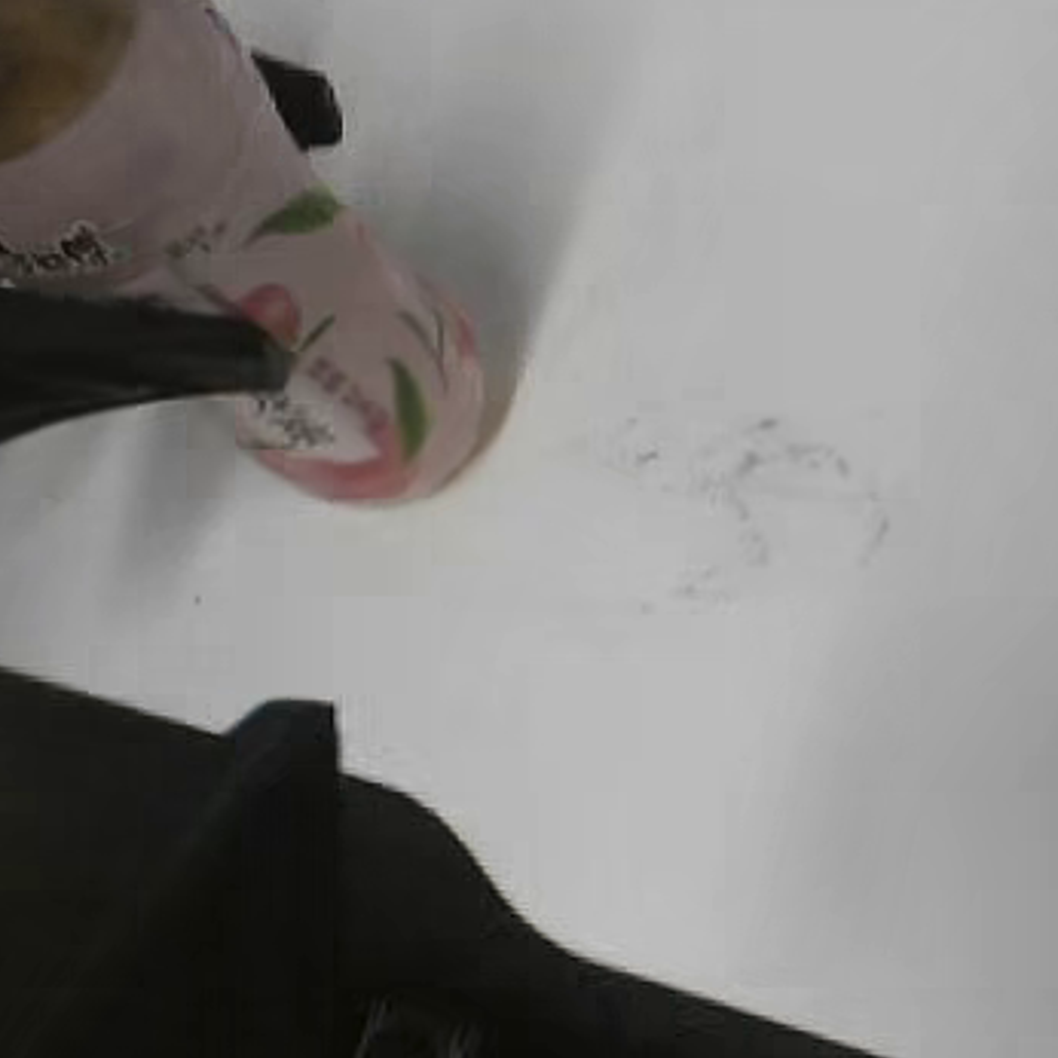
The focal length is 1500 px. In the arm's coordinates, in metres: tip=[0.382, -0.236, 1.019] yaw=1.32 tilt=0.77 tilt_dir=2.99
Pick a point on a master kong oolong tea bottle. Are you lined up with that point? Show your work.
Master kong oolong tea bottle: at (178, 215)
Where the gripper would land if it went straight down: (796, 948)
Offset right in the image ≈ -0.104 m
Offset up in the image ≈ 0.121 m
Image right, in the arm's axes = (cos(yaw), sin(yaw)) = (cos(1.32), sin(1.32)) = (0.248, 0.969)
Image up, in the arm's axes = (-sin(yaw), cos(yaw)) = (-0.969, 0.248)
Move = offset right × image right + offset up × image up = -0.104 × (0.248, 0.969) + 0.121 × (-0.969, 0.248) = (-0.143, -0.071) m
Goal = tip + move = (0.382, -0.236) + (-0.143, -0.071) = (0.239, -0.307) m
Distance to move = √((-0.143)² + (-0.071)²) = 0.160 m
Lined up (within 0.02 m)? 0.160 ≥ 0.02, so no
